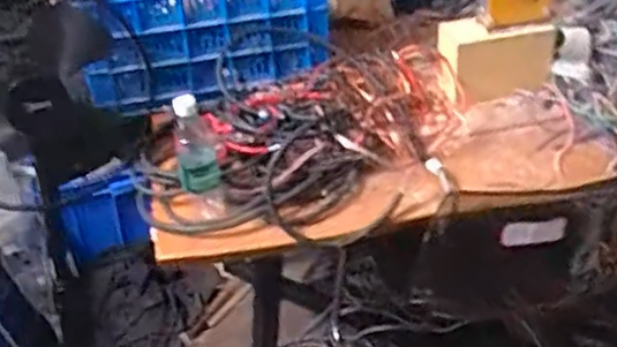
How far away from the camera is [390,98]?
4.790 feet

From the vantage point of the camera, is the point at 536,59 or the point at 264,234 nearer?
the point at 264,234

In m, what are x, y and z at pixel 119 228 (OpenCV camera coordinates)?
(-0.503, 0.146, 1.968)

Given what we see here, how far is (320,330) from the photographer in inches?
79.35

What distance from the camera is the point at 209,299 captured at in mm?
2124

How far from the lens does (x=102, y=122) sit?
153.5cm

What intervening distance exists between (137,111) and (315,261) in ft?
2.993

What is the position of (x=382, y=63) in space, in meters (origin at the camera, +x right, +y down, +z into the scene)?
(0.156, -0.233, 1.561)

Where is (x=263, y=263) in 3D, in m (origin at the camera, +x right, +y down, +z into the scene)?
(-0.130, 0.256, 2.149)

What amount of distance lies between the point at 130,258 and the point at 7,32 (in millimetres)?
914

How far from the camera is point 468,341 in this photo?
1.943 m

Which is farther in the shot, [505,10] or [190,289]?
[190,289]

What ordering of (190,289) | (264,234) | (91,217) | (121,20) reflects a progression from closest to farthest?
(264,234)
(121,20)
(91,217)
(190,289)

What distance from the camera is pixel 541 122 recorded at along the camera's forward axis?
57.53 inches

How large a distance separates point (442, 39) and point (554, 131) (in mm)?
279

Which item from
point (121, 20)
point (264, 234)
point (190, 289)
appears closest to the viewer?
point (264, 234)

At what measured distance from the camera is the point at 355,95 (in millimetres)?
1512

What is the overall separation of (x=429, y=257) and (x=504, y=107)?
1.140ft

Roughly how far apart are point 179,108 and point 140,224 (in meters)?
0.882

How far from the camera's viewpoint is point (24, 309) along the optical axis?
1.786m

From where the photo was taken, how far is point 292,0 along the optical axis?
1498 mm

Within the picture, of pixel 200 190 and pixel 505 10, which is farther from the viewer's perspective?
pixel 505 10

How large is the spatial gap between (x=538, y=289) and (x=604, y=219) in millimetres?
184
